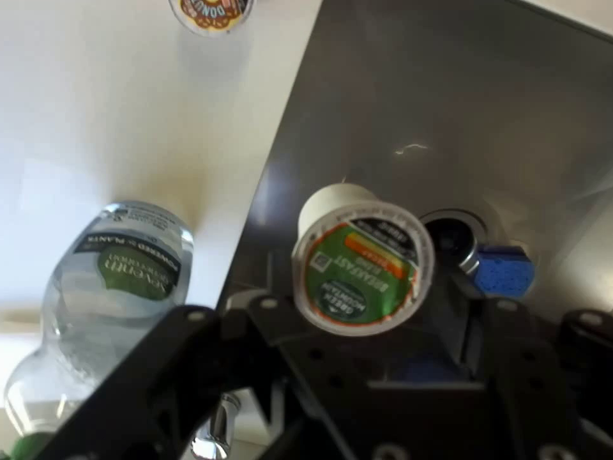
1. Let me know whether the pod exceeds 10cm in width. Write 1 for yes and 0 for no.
0
